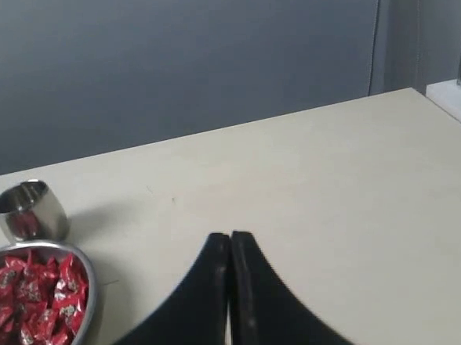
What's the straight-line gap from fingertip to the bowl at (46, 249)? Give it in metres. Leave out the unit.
0.423
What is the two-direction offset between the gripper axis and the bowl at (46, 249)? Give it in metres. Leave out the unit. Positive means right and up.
(-0.220, -0.197)
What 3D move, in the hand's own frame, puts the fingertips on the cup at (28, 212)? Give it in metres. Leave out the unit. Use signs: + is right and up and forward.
(-0.243, -0.157, 0.321)
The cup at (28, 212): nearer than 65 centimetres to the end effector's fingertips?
Yes
